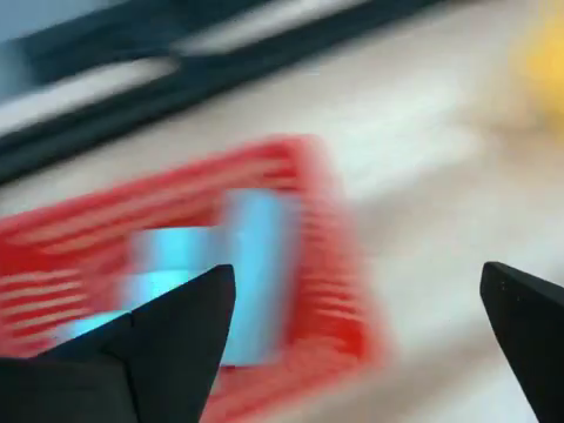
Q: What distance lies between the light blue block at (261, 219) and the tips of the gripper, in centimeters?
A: 9.2 cm
